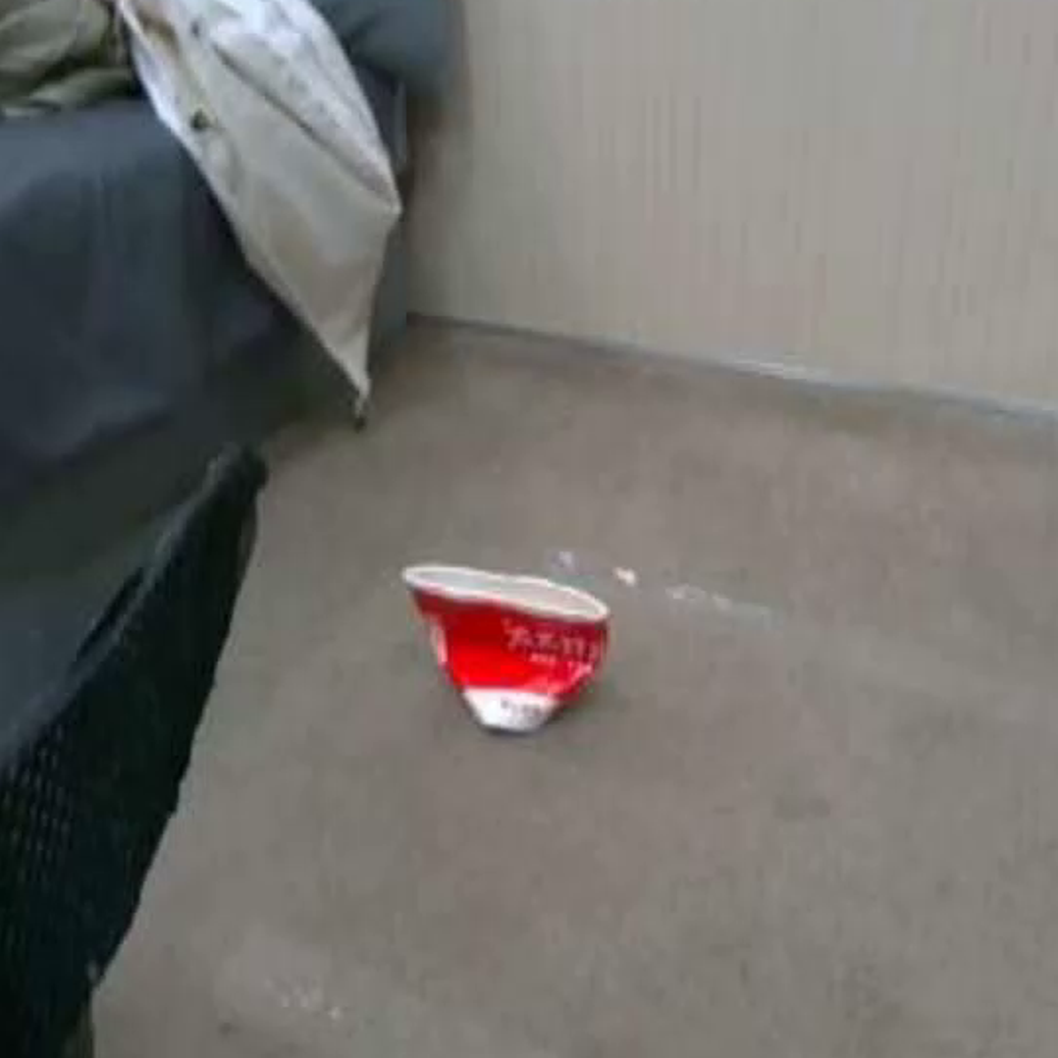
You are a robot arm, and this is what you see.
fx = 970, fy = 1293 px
Q: What's the distance to the crushed red-and-white cup from the camera position?
A: 716 millimetres.
Q: Please tell me how long the crushed red-and-white cup is.
A: 129 millimetres.
